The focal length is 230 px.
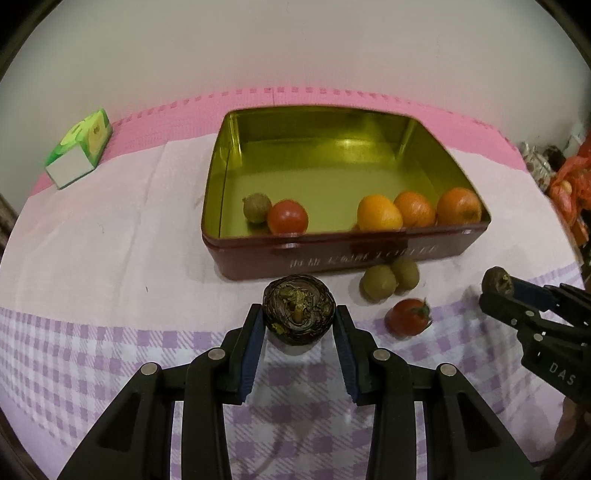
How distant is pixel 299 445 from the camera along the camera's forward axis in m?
0.104

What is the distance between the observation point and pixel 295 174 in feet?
0.758

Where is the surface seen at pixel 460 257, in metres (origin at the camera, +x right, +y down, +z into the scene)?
(0.163, 0.015, 0.185)

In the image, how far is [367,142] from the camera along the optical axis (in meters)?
0.273

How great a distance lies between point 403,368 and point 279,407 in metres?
0.096

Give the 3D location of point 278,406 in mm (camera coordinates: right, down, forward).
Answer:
(-11, 106, 119)

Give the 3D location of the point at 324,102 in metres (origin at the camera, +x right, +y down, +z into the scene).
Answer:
(0.050, -0.237, 0.341)

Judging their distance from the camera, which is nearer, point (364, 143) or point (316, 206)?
point (316, 206)

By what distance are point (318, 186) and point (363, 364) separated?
0.591 feet

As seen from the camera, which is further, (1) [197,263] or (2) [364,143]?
(2) [364,143]

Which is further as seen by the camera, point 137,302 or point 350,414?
point 137,302

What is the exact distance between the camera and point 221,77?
0.332 metres

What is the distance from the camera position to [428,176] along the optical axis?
0.799ft

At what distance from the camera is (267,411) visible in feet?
0.382

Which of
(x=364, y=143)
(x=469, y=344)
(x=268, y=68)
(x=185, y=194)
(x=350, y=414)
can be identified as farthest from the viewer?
(x=268, y=68)

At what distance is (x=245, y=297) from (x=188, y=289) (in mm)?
46

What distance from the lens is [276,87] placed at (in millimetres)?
364

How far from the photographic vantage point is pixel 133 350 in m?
0.129

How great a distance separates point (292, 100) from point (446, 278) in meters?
0.345

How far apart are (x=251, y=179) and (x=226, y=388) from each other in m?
0.197

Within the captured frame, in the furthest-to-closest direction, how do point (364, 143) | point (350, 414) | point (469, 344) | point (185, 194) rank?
point (364, 143) → point (185, 194) → point (469, 344) → point (350, 414)

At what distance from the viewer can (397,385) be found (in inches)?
2.27

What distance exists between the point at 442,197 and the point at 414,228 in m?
0.058
